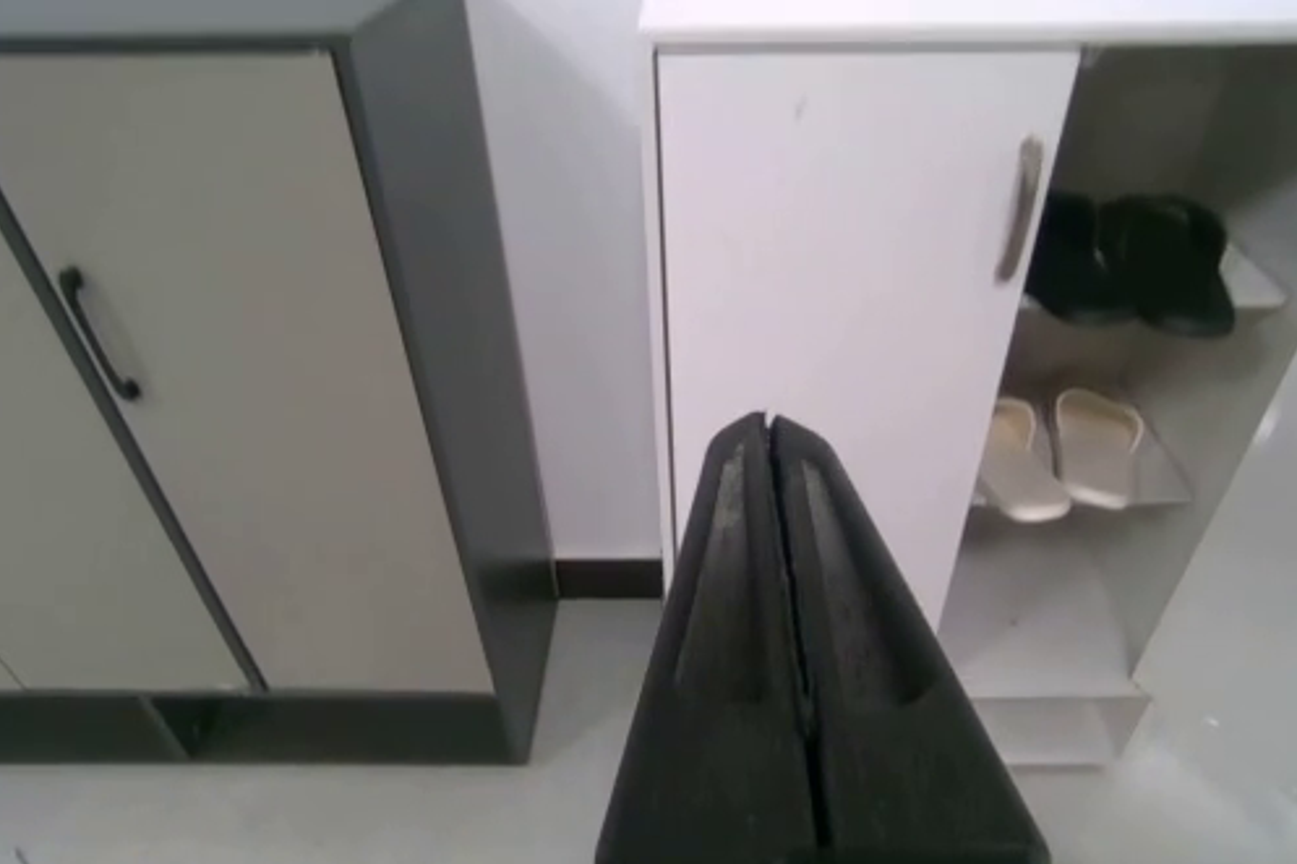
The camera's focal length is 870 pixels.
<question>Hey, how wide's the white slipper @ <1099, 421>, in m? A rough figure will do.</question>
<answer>I'd put it at 0.07 m.</answer>
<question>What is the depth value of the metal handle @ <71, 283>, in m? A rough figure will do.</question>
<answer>Close to 0.55 m.</answer>
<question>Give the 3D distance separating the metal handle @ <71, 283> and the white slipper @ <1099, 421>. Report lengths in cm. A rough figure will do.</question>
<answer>That's roughly 82 cm.</answer>
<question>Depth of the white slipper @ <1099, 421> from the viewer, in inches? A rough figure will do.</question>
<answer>Around 32 in.</answer>
